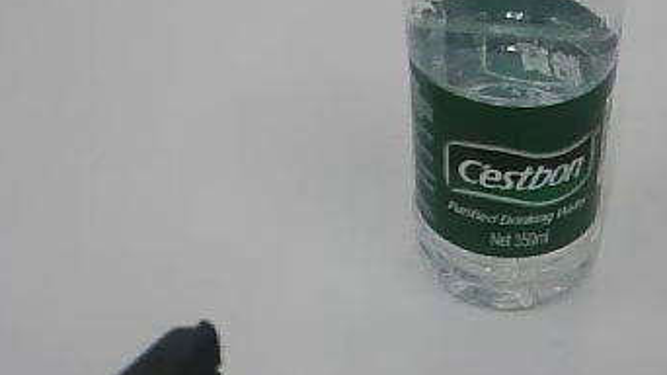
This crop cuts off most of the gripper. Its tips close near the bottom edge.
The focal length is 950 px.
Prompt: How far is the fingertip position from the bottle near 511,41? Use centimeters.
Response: 12.8 cm.

